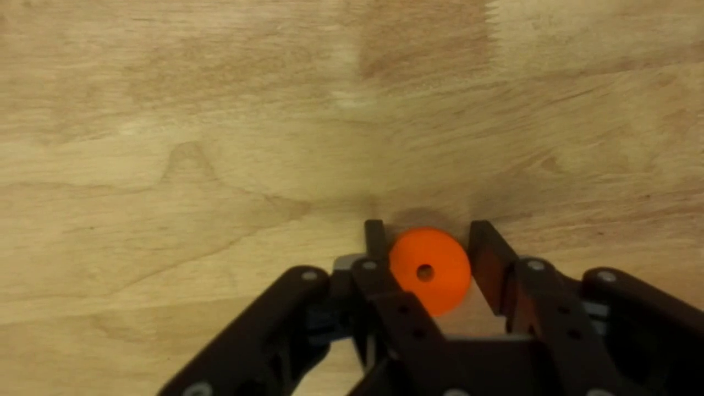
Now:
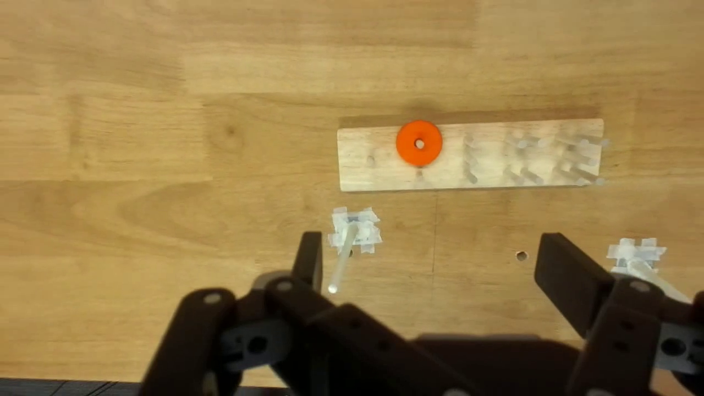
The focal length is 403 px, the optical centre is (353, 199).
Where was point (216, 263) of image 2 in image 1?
out of view
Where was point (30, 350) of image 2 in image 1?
out of view
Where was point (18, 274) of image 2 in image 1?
out of view
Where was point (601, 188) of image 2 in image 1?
out of view
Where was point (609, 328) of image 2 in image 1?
on the gripper
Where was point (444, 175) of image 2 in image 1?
out of view
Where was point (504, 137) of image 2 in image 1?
out of view
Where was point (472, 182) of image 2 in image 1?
out of view
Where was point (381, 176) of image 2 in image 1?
out of view
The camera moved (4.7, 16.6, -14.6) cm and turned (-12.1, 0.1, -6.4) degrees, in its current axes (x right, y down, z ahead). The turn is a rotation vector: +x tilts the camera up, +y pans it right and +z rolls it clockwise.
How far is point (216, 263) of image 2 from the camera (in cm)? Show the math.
In image 1: out of view, so can't triangulate
Depth by eye ≈ 39.8 cm
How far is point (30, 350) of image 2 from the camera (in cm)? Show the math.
In image 1: out of view, so can't triangulate
Depth by eye ≈ 44.0 cm
